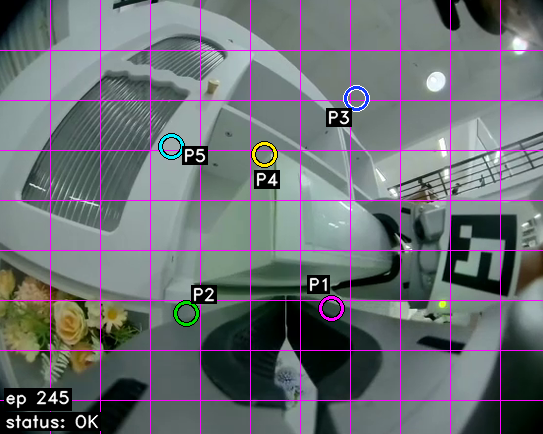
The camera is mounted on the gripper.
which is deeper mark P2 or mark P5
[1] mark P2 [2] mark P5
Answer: [1]
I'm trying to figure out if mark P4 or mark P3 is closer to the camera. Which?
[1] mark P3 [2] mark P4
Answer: [2]
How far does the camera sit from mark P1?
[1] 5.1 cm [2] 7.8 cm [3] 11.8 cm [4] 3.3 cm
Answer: [2]
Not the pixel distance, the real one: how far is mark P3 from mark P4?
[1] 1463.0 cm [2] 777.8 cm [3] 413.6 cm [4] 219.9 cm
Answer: [3]
